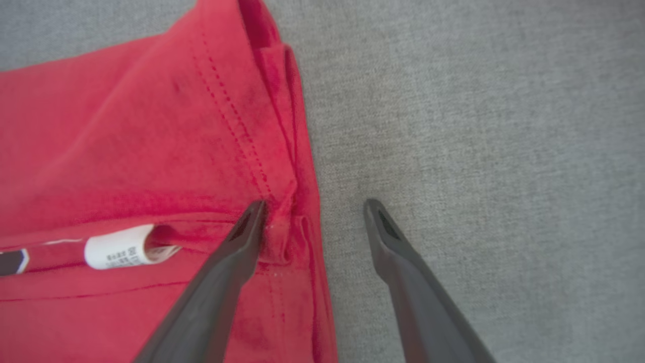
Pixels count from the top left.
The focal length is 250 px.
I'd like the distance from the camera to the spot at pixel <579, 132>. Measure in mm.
Its depth is about 86 mm.
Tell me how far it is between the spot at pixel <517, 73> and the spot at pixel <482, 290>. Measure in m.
The distance is about 0.082 m.
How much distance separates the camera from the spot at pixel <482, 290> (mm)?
Roughly 93 mm.
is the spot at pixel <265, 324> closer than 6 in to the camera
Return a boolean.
true
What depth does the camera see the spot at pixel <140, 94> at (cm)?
Estimated at 9.1 cm.
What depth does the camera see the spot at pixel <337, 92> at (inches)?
About 3.8 in.
